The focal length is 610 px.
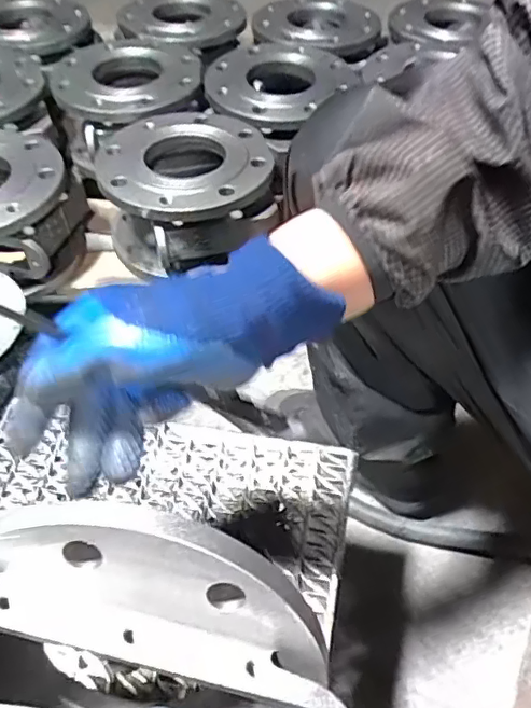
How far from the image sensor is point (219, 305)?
28.4 cm

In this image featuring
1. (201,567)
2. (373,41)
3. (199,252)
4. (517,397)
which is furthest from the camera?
(373,41)

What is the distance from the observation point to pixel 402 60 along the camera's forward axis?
90.3 cm

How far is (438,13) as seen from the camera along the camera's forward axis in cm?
101.7

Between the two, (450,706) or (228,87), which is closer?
(450,706)

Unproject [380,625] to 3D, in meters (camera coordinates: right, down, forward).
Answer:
(0.121, 0.286, 0.631)

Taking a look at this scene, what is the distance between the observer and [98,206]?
900mm

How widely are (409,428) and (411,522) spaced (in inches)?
6.90

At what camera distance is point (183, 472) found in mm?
525

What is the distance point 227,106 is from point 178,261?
0.858 feet

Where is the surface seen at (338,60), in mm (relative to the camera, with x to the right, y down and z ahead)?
(111, -443, 930)

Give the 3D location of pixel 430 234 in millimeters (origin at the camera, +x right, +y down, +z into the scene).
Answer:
(78, -56, 287)

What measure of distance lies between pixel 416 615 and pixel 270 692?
412 millimetres

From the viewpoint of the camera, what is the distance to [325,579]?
1.502 ft

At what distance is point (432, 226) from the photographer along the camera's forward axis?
28.5cm

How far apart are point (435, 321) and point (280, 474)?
209mm

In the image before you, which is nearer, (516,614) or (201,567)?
(201,567)

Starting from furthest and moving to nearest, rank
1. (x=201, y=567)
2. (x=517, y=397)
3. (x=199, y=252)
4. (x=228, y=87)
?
1. (x=228, y=87)
2. (x=199, y=252)
3. (x=517, y=397)
4. (x=201, y=567)

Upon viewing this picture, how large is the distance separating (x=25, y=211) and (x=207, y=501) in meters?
0.391

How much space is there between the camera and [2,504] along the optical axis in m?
0.506

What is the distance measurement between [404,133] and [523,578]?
1.817ft

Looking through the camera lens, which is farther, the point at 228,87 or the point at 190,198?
the point at 228,87

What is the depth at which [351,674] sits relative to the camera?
0.600m
